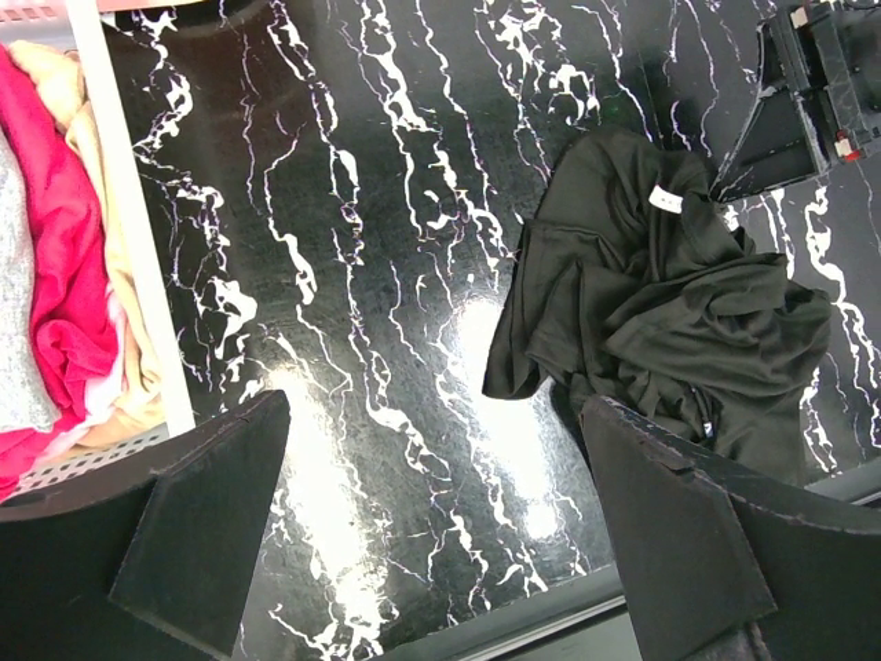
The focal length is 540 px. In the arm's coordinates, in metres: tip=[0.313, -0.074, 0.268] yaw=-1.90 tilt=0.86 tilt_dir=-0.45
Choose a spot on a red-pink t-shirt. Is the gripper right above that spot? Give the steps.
Red-pink t-shirt: at (55, 274)
Going straight down, the gripper lands at: (388, 354)
Offset right in the image ≈ -0.173 m
Offset up in the image ≈ 0.045 m
Image right, in the arm's axes = (cos(yaw), sin(yaw)) = (cos(-1.90), sin(-1.90)) = (-0.323, -0.946)
Image up, in the arm's axes = (-sin(yaw), cos(yaw)) = (0.946, -0.323)
Move = offset right · image right + offset up · image up = -0.173 · (-0.323, -0.946) + 0.045 · (0.946, -0.323) = (0.098, 0.149) m
New position = tip + move = (0.313, -0.074) + (0.098, 0.149) = (0.411, 0.075) m
Distance to move = √(0.098² + 0.149²) = 0.178 m
Lined up (within 0.02 m)? 0.178 ≥ 0.02, so no
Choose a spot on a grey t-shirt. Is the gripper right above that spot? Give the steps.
Grey t-shirt: at (14, 288)
Going straight down, the gripper lands at: (388, 354)
Offset right in the image ≈ -0.186 m
Offset up in the image ≈ 0.036 m
Image right, in the arm's axes = (cos(yaw), sin(yaw)) = (cos(-1.90), sin(-1.90)) = (-0.323, -0.946)
Image up, in the arm's axes = (-sin(yaw), cos(yaw)) = (0.946, -0.323)
Move = offset right · image right + offset up · image up = -0.186 · (-0.323, -0.946) + 0.036 · (0.946, -0.323) = (0.094, 0.164) m
New position = tip + move = (0.313, -0.074) + (0.094, 0.164) = (0.407, 0.090) m
Distance to move = √(0.094² + 0.164²) = 0.189 m
Lined up (within 0.02 m)? 0.189 ≥ 0.02, so no
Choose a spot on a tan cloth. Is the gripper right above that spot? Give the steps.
Tan cloth: at (113, 274)
Going straight down, the gripper lands at: (388, 354)
Offset right in the image ≈ -0.150 m
Offset up in the image ≈ 0.046 m
Image right, in the arm's axes = (cos(yaw), sin(yaw)) = (cos(-1.90), sin(-1.90)) = (-0.323, -0.946)
Image up, in the arm's axes = (-sin(yaw), cos(yaw)) = (0.946, -0.323)
Move = offset right · image right + offset up · image up = -0.150 · (-0.323, -0.946) + 0.046 · (0.946, -0.323) = (0.092, 0.127) m
New position = tip + move = (0.313, -0.074) + (0.092, 0.127) = (0.405, 0.053) m
Distance to move = √(0.092² + 0.127²) = 0.157 m
Lined up (within 0.02 m)? 0.157 ≥ 0.02, so no
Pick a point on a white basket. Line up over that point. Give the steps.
White basket: at (130, 248)
Going straight down, the gripper lands at: (388, 354)
Offset right in the image ≈ -0.141 m
Offset up in the image ≈ 0.060 m
Image right, in the arm's axes = (cos(yaw), sin(yaw)) = (cos(-1.90), sin(-1.90)) = (-0.323, -0.946)
Image up, in the arm's axes = (-sin(yaw), cos(yaw)) = (0.946, -0.323)
Move = offset right · image right + offset up · image up = -0.141 · (-0.323, -0.946) + 0.060 · (0.946, -0.323) = (0.102, 0.114) m
New position = tip + move = (0.313, -0.074) + (0.102, 0.114) = (0.415, 0.040) m
Distance to move = √(0.102² + 0.114²) = 0.153 m
Lined up already (within 0.02 m)? 0.153 ≥ 0.02, so no
